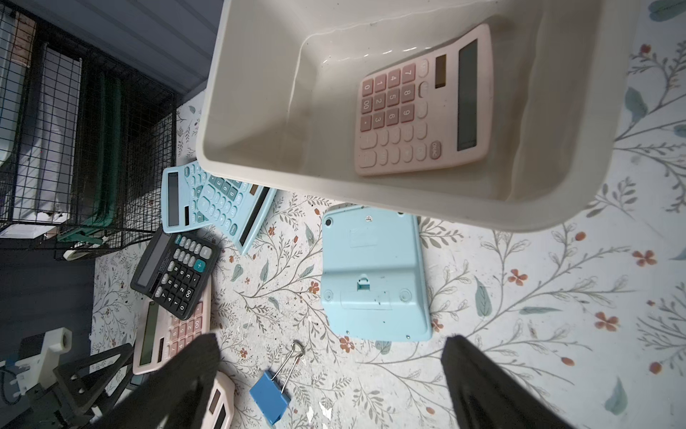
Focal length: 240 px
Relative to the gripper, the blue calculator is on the right.
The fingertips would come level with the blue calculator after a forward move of 6 inches.
